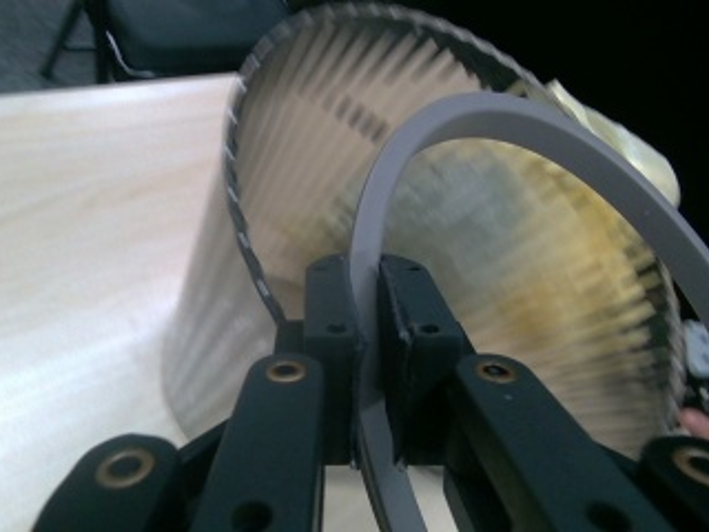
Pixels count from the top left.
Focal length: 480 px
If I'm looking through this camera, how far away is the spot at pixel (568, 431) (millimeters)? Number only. 61
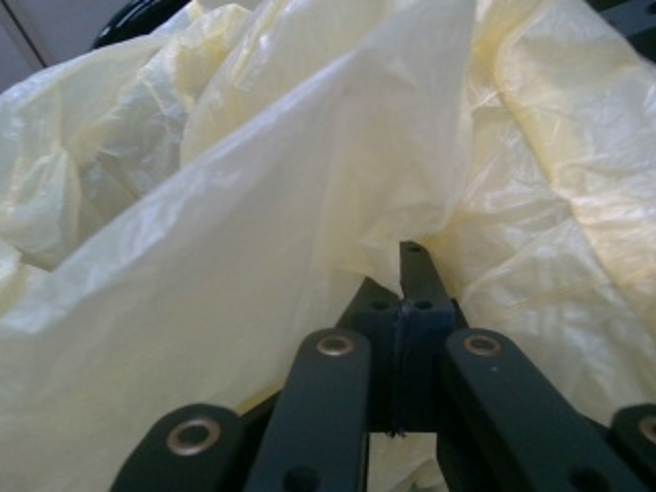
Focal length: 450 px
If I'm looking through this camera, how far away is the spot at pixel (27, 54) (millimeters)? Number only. 1241
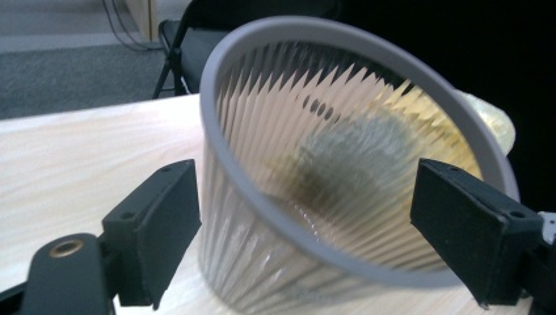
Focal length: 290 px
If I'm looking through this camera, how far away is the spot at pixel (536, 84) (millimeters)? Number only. 599
